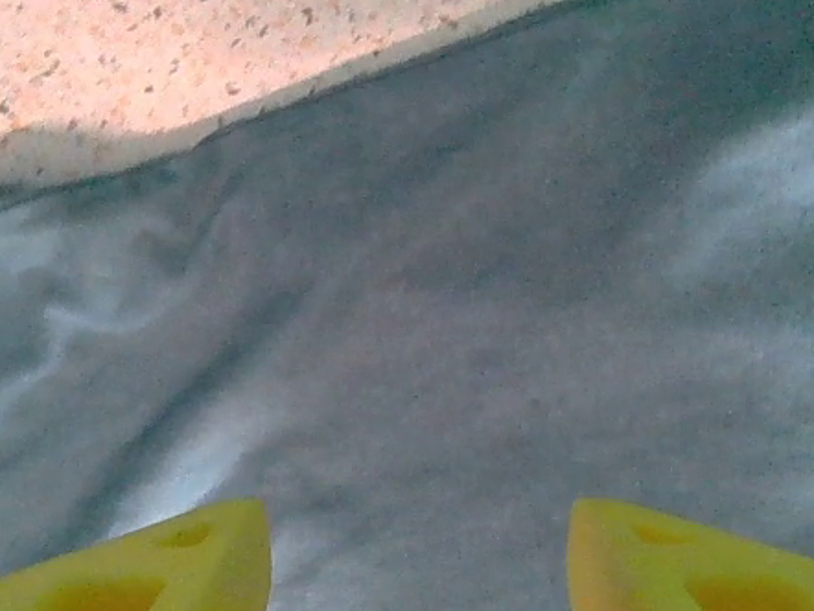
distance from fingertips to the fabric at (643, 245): 3.9 inches
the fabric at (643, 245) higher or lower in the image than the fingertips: higher
